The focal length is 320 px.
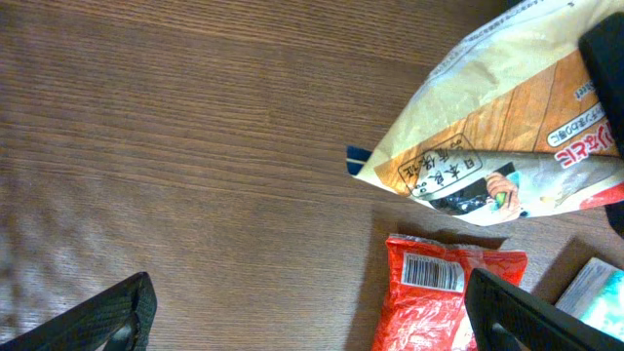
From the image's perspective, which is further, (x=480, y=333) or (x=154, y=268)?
(x=154, y=268)

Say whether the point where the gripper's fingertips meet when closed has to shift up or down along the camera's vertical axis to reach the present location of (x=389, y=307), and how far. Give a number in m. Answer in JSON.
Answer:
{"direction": "down", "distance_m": 0.061}

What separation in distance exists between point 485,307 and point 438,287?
0.146m

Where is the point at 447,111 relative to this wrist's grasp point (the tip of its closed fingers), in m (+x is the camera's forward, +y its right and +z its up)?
(0.024, 0.051, 0.058)

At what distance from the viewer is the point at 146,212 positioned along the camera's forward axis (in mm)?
227

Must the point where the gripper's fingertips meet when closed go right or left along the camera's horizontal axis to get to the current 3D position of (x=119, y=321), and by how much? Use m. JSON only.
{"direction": "left", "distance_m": 0.047}

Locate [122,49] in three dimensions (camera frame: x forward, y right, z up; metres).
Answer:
(0.207, -0.126, 0.084)

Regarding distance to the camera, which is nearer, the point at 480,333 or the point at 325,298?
the point at 480,333

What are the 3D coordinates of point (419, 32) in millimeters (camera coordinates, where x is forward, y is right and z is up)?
(219, 74, 100)

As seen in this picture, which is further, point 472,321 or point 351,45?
point 351,45

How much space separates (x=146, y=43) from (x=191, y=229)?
0.131m

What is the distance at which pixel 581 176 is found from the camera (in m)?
0.123

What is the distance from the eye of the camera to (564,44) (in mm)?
117

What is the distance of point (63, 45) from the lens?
0.204 metres

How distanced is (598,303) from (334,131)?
24.4 cm

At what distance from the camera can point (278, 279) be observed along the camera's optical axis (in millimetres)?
243

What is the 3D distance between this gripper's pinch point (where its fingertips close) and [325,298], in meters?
0.166

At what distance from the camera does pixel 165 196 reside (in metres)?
0.226

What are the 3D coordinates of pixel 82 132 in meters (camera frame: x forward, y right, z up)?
(0.214, -0.158, 0.030)

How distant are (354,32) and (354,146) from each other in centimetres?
7.8

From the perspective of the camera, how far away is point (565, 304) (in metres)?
0.257

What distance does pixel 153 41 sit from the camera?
20.7cm

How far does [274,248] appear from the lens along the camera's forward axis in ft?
0.783

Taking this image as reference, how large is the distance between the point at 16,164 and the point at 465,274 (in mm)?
321

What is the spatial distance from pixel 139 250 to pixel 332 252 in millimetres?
143
